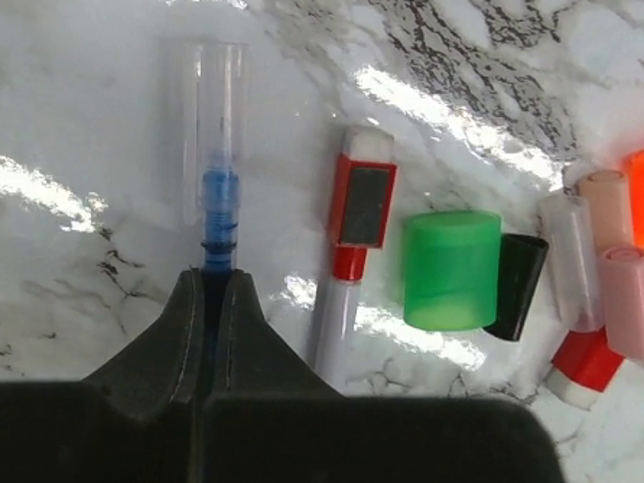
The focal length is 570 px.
A ruler laid along the pen cap at (563, 213) would read about 4.1 centimeters.
The vector from the green cap at (451, 249) to the pen cap at (563, 213) has a length of 3.6 centimeters.
A grasp on the green cap at (451, 249) requires a jaw opening of about 2.5 centimeters.
